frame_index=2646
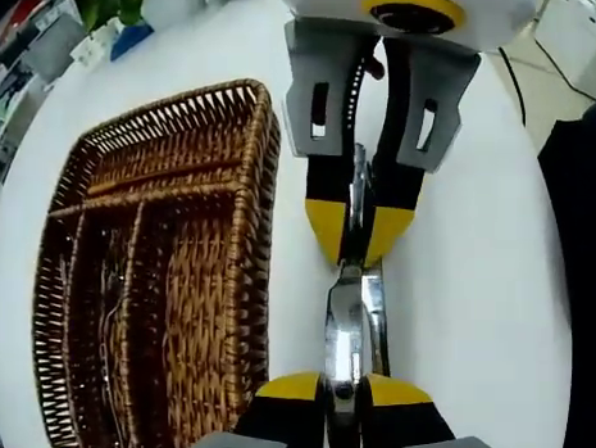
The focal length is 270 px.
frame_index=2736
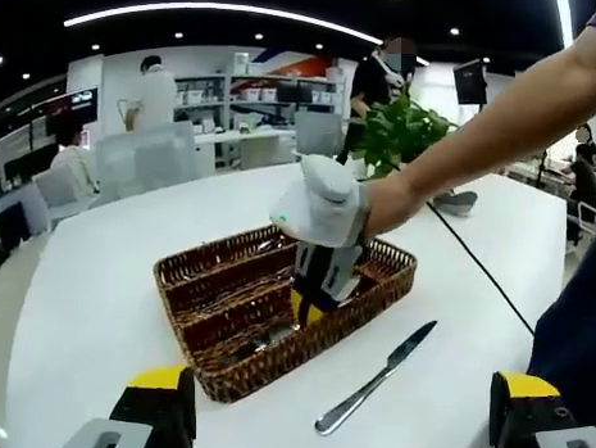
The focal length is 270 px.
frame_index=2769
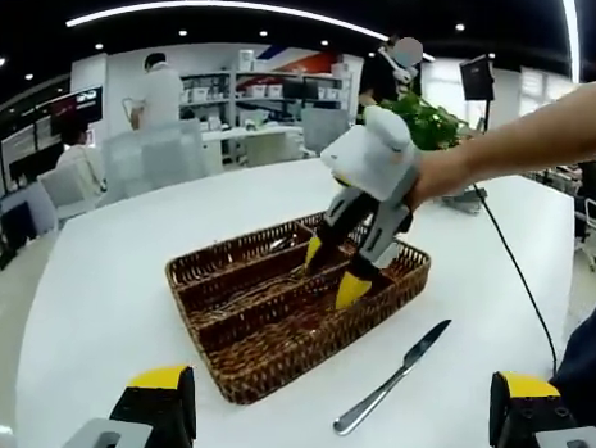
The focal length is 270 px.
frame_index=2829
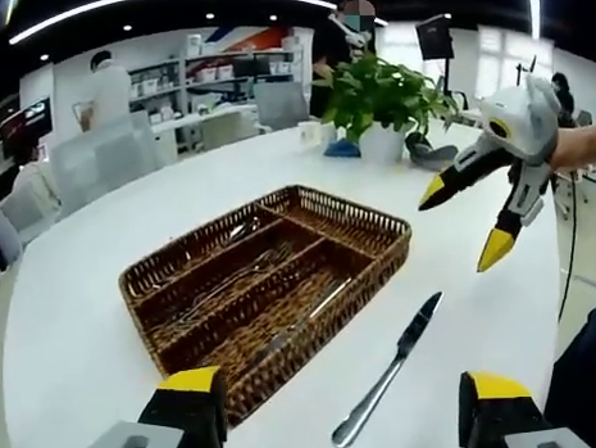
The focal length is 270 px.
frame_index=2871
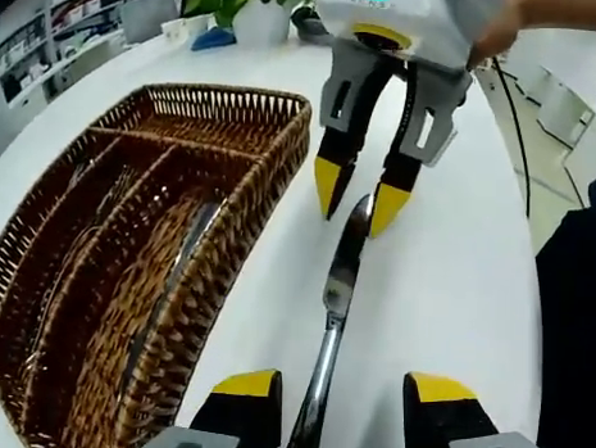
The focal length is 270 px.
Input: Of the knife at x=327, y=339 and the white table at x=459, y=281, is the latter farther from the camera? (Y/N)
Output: Y
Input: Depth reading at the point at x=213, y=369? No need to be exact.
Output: 14 cm
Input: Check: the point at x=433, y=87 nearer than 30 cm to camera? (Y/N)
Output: Y
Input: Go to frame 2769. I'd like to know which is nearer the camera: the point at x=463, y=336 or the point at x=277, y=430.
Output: the point at x=277, y=430
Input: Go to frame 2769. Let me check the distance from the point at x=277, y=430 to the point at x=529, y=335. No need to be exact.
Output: 36 cm
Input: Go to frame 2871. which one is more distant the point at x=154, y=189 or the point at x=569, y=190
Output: the point at x=569, y=190
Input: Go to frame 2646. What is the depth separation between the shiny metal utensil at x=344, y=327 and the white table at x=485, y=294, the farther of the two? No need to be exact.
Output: 4 cm
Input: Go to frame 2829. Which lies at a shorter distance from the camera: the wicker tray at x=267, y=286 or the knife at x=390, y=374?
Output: the knife
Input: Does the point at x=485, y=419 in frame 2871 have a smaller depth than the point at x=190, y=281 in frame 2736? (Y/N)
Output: Y
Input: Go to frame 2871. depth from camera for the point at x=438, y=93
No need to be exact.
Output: 13 cm
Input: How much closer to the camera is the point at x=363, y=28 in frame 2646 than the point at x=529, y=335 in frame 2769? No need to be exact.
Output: 17 cm
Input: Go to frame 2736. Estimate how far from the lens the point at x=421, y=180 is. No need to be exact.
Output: 23 cm
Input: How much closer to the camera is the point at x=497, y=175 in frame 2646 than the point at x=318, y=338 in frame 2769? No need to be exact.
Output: 8 cm
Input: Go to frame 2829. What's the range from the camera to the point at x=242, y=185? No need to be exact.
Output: 66 cm
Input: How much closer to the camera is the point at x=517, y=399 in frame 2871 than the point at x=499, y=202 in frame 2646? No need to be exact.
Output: 6 cm
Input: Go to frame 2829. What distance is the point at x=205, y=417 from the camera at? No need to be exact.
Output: 7 cm
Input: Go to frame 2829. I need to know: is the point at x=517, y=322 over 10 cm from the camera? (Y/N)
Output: Y
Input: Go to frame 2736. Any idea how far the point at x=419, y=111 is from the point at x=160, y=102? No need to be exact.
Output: 191 cm
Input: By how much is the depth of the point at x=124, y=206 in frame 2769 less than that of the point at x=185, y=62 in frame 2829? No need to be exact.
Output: 265 cm
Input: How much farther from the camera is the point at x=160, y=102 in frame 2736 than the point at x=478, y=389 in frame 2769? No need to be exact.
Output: 156 cm
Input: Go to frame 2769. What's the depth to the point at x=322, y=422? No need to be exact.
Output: 20 cm
